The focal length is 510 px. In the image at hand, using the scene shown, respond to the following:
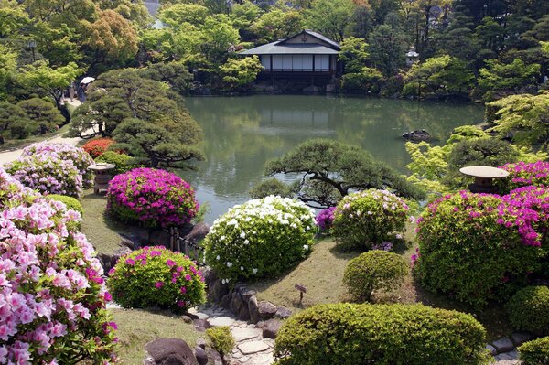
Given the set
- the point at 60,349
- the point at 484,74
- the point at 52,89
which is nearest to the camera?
the point at 60,349

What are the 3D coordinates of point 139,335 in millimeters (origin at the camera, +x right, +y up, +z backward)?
(-1212, -1372, -4582)

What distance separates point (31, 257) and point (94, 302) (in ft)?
1.93

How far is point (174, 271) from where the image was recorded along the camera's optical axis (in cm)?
580

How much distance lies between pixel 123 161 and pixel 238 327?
6.69 metres

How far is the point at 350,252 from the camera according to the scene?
7.08 metres

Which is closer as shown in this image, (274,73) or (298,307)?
(298,307)

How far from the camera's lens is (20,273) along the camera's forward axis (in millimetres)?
2754

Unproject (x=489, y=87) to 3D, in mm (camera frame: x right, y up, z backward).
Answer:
(12293, 5429, -29109)

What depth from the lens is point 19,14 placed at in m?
23.4

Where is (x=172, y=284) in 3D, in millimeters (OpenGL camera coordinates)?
(-1154, -1148, -5770)

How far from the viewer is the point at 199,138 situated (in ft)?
48.8

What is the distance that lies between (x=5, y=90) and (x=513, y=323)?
20.0 m

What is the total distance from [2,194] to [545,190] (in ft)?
18.5

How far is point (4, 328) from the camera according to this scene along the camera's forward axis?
101 inches

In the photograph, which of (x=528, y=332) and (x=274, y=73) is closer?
(x=528, y=332)

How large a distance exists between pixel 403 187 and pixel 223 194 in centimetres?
643

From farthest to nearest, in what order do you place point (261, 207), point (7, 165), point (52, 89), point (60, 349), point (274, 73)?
1. point (274, 73)
2. point (52, 89)
3. point (7, 165)
4. point (261, 207)
5. point (60, 349)

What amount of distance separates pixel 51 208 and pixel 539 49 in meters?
29.7

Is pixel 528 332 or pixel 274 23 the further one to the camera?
pixel 274 23

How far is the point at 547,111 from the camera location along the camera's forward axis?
9906 mm

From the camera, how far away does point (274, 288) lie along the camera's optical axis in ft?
21.4

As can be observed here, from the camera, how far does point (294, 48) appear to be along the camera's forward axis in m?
35.2
